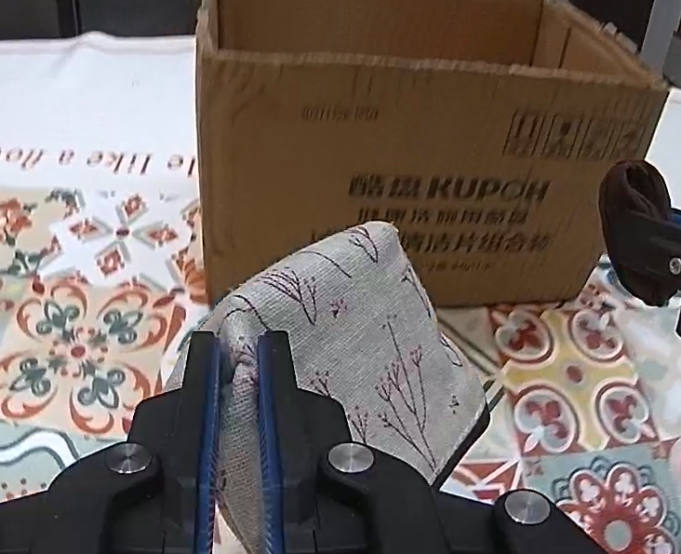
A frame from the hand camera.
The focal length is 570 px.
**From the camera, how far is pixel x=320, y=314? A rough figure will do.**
0.14m

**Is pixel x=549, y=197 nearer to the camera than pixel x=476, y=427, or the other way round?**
pixel x=476, y=427

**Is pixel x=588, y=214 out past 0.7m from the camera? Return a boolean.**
false

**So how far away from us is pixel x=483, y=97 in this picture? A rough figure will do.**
0.23m

